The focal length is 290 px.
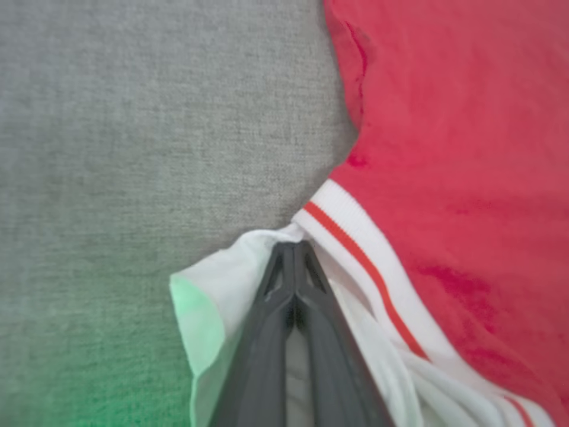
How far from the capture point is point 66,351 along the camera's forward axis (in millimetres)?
77

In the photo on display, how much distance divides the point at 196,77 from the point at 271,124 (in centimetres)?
3.2

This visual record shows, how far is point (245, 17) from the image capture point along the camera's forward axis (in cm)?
11.9

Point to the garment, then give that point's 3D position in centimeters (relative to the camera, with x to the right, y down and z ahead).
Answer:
(508, 178), at (10.0, -1.6, 12.4)

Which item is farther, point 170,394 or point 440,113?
point 440,113

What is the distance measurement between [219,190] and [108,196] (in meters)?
0.03

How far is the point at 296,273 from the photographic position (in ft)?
0.27

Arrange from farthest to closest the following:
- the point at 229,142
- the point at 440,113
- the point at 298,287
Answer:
the point at 440,113 > the point at 229,142 > the point at 298,287

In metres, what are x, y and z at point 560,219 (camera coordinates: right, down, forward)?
(0.127, 0.003, 0.125)

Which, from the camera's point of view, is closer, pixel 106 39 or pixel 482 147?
pixel 106 39

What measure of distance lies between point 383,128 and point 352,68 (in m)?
0.03

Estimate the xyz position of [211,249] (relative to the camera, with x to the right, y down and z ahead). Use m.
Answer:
(-0.022, 0.011, 0.089)

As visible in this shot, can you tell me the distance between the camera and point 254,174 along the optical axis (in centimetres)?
9.8

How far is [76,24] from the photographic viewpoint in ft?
0.33

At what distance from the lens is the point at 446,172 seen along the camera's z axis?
0.12 m

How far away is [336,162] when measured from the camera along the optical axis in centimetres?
10.6

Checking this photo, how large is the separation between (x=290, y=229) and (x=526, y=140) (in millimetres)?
126

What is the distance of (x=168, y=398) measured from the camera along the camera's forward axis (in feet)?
0.26
